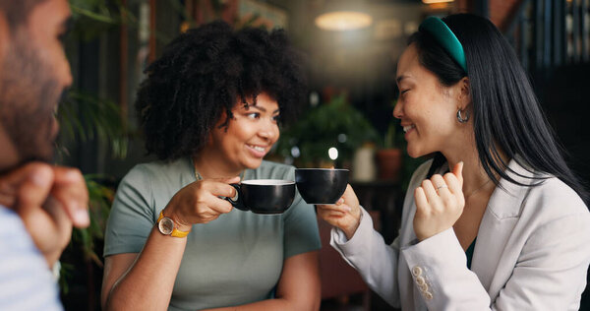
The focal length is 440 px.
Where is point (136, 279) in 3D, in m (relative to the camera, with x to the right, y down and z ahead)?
(-0.33, 0.26, 0.91)

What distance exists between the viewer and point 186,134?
1.29m

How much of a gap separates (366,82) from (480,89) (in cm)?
616

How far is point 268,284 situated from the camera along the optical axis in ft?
3.99

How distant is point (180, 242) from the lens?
91 cm

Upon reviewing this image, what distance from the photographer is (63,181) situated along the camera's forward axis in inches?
12.6

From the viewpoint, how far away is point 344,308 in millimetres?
1613

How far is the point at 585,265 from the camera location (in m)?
0.95

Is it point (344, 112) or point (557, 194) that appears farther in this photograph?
point (344, 112)

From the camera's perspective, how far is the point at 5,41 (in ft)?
0.95

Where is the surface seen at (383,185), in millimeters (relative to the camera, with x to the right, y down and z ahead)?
(794, 268, 3939)

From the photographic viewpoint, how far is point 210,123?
4.19ft

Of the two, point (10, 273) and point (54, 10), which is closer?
point (10, 273)

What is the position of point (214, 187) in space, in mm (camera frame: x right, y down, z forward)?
(-160, 64, 880)

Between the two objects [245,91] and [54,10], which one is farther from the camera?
[245,91]

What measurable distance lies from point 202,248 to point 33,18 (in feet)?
3.09

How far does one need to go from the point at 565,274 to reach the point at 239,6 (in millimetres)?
5402

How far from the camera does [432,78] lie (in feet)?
3.53

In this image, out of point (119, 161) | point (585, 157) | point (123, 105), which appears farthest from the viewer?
point (123, 105)

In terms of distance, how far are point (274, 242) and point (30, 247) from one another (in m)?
0.98

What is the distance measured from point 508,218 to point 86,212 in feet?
3.09

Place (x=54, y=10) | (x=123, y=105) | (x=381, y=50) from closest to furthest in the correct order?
(x=54, y=10), (x=123, y=105), (x=381, y=50)

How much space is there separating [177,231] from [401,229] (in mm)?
666
